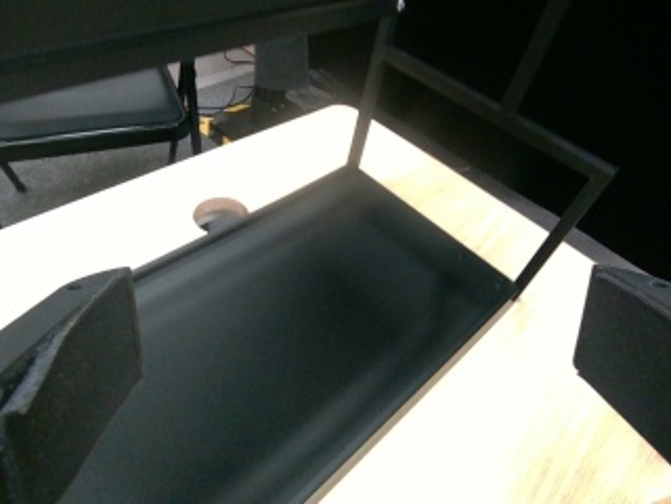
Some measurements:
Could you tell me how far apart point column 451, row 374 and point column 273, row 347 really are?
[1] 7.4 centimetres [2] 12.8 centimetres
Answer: 2
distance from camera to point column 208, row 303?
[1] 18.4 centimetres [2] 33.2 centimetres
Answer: 2
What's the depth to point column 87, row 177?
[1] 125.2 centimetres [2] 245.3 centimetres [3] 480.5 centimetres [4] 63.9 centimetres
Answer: 1
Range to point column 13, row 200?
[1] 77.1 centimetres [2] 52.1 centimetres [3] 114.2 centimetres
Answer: 3
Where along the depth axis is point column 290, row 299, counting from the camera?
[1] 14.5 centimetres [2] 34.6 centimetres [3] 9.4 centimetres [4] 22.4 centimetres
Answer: 2
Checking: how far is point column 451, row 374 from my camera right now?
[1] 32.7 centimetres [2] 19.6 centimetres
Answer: 1
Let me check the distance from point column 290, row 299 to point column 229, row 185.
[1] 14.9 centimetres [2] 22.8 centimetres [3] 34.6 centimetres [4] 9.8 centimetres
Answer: 1
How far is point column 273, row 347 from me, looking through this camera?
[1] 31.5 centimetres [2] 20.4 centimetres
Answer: 1
